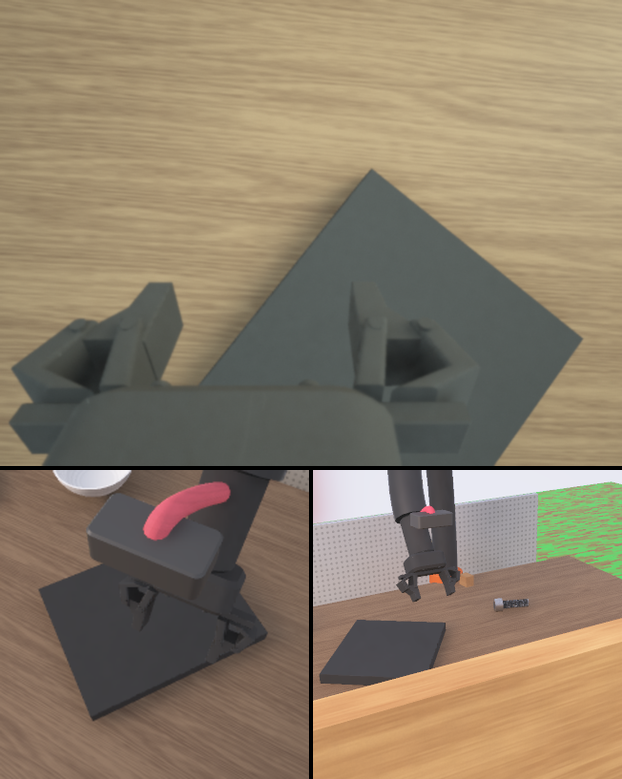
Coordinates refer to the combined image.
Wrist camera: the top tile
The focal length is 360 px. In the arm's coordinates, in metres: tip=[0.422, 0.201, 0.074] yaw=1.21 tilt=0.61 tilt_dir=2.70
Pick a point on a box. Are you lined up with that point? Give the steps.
Box: pixel (413, 289)
Where the gripper would land if lowered vertically: (276, 278)
Offset right in the picture ≈ 0.098 m
Offset up in the picture ≈ -0.007 m
Picture right, in the arm's axes = (cos(yaw), sin(yaw)) = (cos(1.21), sin(1.21)) = (0.353, 0.936)
Picture up, in the arm's axes = (-sin(yaw), cos(yaw)) = (-0.936, 0.353)
Move = offset right · picture right + offset up · picture up = 0.098 · (0.353, 0.936) + (-0.007) · (-0.936, 0.353) = (0.041, 0.089) m
Target = tip + move = (0.422, 0.201) + (0.041, 0.089) = (0.463, 0.290) m
Length of the move = √(0.041² + 0.089²) = 0.098 m
Lined up (within 0.02 m)? 0.098 ≥ 0.02, so no
